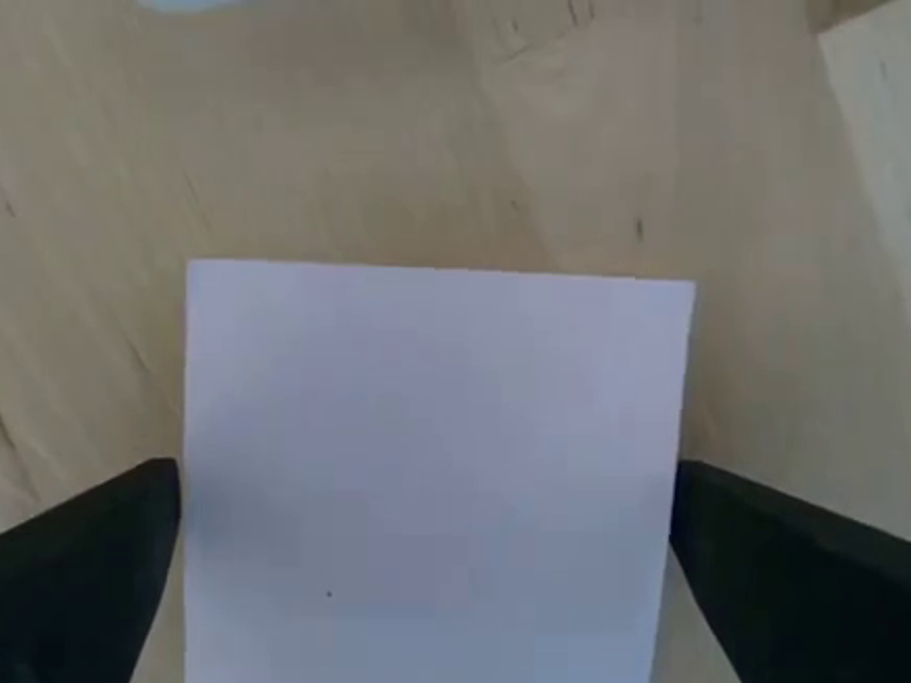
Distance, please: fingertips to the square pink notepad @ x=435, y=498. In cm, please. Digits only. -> 0.3
